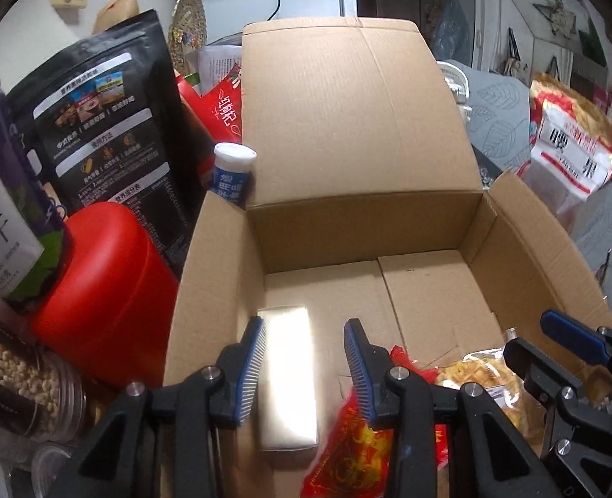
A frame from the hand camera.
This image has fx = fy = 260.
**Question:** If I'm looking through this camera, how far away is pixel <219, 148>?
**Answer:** 17.4 cm

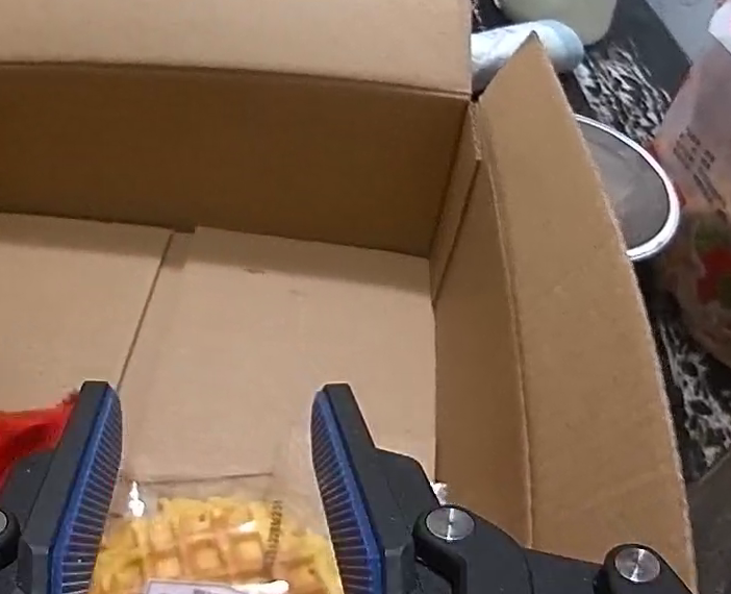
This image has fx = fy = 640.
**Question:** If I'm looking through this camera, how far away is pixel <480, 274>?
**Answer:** 21.1 cm

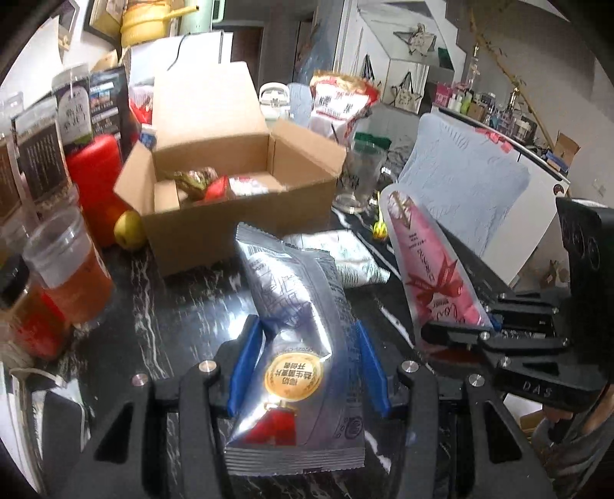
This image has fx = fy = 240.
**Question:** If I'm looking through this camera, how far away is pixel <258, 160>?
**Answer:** 45.3 cm

